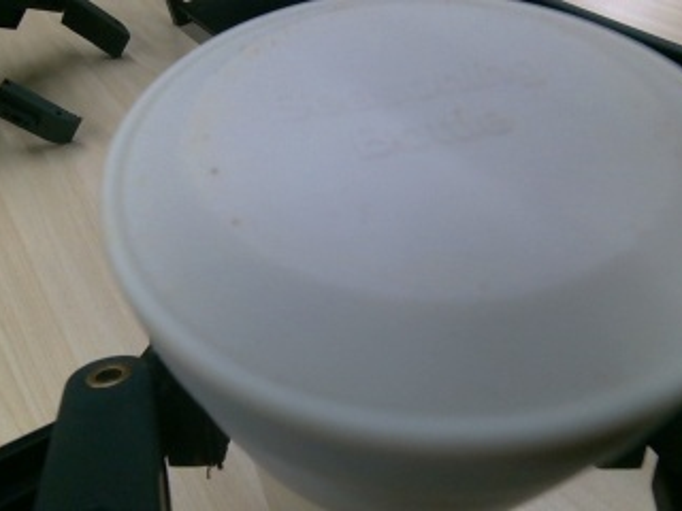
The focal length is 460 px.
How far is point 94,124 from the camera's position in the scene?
11.87 inches

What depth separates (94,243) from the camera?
24.0 centimetres

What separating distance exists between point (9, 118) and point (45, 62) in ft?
0.33

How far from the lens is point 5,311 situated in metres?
0.22

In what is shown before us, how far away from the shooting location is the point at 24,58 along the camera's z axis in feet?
1.16

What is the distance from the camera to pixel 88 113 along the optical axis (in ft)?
1.01

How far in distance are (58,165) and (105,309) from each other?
0.12 m

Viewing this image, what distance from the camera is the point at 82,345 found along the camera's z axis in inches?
8.03

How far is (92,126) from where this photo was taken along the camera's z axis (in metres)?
0.30

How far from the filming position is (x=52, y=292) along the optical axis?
0.22 meters

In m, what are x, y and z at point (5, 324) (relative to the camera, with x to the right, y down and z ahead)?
(-0.154, 0.032, 0.212)

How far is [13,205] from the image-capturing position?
10.18 inches

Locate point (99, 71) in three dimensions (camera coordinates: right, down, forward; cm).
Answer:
(-17.9, -13.6, 34.2)

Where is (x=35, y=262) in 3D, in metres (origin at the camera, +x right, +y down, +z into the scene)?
(-0.155, 0.004, 0.234)
